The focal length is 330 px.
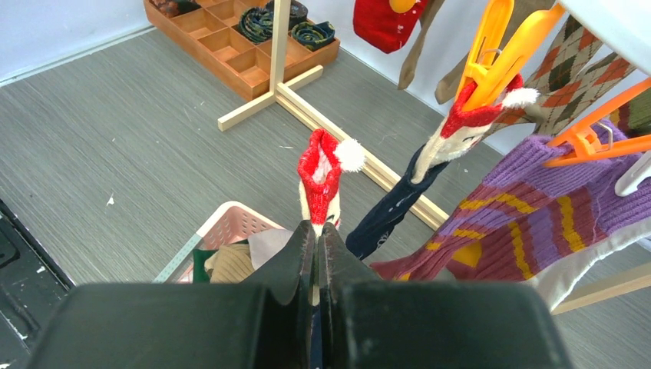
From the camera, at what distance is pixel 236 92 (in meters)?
0.66

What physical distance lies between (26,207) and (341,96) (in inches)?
22.45

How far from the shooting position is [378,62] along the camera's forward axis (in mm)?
784

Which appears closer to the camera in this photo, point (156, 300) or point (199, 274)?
point (156, 300)

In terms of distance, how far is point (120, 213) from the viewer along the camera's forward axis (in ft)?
1.60

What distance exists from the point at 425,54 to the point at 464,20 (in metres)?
0.10

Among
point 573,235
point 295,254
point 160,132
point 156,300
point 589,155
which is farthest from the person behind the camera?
point 160,132

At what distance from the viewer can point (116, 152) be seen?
541 mm

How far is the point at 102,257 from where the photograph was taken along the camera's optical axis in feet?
1.47

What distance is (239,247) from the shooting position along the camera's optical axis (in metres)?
0.38

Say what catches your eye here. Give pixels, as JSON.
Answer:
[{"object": "red-cuffed sock", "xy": [318, 174]}]

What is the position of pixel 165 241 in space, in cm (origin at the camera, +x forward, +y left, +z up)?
(47.7, 22.5, -7.5)

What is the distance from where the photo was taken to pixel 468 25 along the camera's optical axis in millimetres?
627

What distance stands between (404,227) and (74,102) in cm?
61.8

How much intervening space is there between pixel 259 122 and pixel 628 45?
1.841 feet

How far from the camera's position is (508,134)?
686 mm

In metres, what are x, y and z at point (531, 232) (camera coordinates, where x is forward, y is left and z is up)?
(0.273, -0.174, -0.036)

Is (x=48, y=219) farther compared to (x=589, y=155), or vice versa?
(x=48, y=219)
